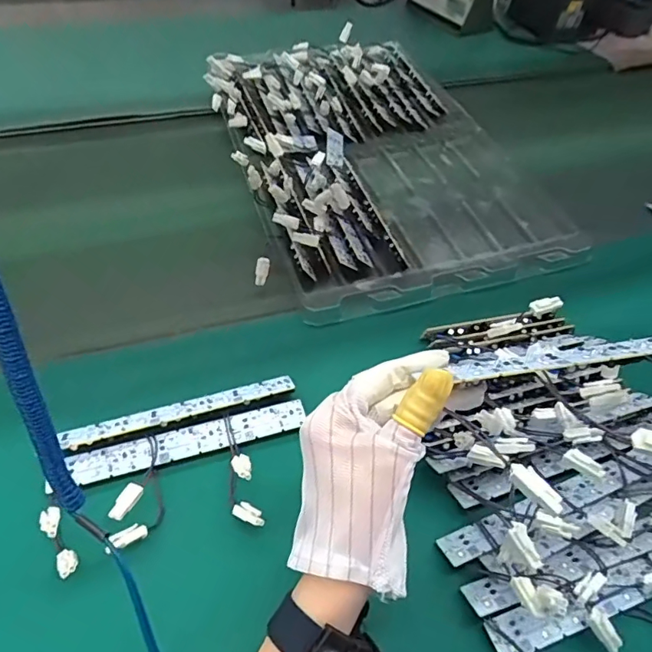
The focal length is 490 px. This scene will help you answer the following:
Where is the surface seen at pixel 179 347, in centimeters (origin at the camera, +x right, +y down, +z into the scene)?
(-13.7, 2.0, 46.2)

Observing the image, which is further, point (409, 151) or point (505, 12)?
point (505, 12)

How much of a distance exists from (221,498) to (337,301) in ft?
0.667

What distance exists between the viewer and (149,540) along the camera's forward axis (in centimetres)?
33.5

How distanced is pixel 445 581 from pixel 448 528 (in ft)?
0.117

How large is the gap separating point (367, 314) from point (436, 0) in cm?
70.9

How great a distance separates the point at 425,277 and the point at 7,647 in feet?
1.431

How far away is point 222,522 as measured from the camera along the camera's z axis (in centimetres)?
34.1

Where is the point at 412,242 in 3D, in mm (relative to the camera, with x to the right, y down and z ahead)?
(95, -91, 543)

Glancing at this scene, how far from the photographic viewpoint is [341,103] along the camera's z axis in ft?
2.249

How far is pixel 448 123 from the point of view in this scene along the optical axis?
686 mm

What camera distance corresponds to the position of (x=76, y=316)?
1.469 ft

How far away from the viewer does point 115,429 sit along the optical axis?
37.5 cm

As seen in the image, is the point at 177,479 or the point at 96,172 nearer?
the point at 177,479

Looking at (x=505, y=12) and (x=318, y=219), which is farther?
(x=505, y=12)

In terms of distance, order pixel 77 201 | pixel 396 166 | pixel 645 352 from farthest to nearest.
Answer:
pixel 396 166, pixel 77 201, pixel 645 352

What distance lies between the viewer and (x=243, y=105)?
665 millimetres

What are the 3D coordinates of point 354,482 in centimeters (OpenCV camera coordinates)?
(1.5, 8.0, 25.3)

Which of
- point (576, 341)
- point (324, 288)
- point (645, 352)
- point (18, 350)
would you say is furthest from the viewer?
point (324, 288)

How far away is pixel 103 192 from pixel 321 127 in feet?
0.960

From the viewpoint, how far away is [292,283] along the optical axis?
0.486 meters

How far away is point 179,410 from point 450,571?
230 millimetres

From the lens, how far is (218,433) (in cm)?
38.6
